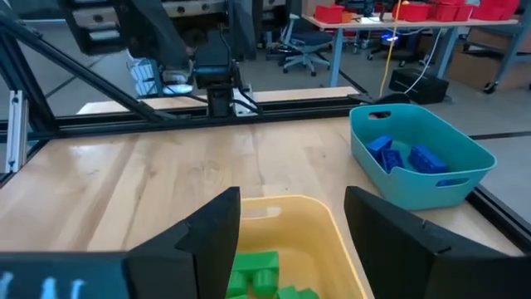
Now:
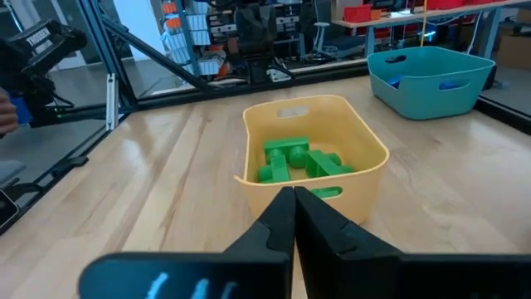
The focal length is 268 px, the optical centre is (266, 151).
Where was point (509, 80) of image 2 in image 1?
[459, 96]
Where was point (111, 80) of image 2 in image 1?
[16, 100]
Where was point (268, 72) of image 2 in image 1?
[231, 105]
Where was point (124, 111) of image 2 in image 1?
[37, 138]
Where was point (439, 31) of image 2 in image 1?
[401, 38]
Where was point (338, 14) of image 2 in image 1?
[309, 9]
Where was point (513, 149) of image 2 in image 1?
hidden
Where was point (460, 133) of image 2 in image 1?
hidden
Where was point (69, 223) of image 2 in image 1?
out of view
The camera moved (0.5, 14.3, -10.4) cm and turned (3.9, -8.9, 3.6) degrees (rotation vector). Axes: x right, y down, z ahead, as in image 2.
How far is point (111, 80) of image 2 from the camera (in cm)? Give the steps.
Match in image 1: (16, 100)
Lens distortion: small
With the camera's turn undone = (16, 100) rotated by (-3.9, 8.9, -3.6) degrees = (84, 136)
Parallax in y = 136 − 80 = 56 px
Pixels from centre = 136 − 151 = -15 px
Depth = (focal length × move down − pixels from centre × move ahead) / parallax = (268 × 14.3 − (-15) × (-10.4)) / 56 = (3832.4 − 156) / 56 = 3676.4 / 56 = 65.7 cm
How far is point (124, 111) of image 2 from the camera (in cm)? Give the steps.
Match in image 1: (37, 138)
Lens distortion: small
With the camera's turn undone = (37, 138) rotated by (-3.9, 8.9, -3.6) degrees = (101, 168)
Parallax in y = 168 − 111 = 57 px
Pixels from centre = 168 − 151 = 17 px
Depth = (focal length × move down − pixels from centre × move ahead) / parallax = (268 × 14.3 − 17 × (-10.4)) / 57 = (3832.4 − (-176.8)) / 57 = 4009.2 / 57 = 70.3 cm
